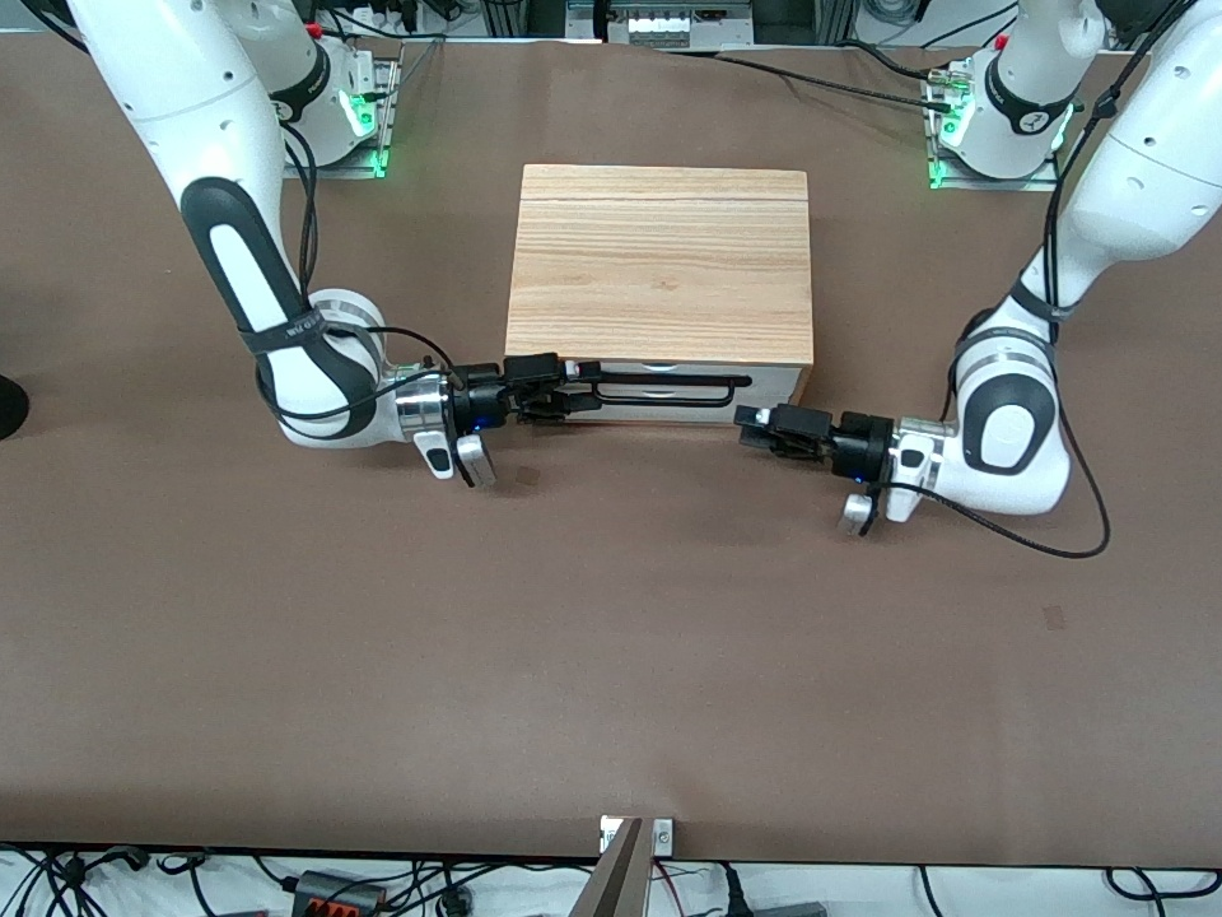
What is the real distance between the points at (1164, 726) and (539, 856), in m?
0.766
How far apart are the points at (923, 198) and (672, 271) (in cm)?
51.1
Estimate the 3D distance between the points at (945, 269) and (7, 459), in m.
1.333
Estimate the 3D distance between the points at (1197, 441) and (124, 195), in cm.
158.9
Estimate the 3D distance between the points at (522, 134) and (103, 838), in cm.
109.2
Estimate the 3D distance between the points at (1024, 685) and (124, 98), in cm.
110.1
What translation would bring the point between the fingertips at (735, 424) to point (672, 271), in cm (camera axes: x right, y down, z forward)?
-7.2, -17.8, 0.6
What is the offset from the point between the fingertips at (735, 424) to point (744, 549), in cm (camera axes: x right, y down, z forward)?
2.4, 15.7, 12.1
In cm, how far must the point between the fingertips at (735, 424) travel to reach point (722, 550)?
20.0
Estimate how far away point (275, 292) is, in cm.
72.1
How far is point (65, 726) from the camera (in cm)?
100.7
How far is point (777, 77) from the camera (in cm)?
131.1
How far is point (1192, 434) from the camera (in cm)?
113.1
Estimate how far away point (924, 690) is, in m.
1.020
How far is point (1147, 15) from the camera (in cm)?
66.3
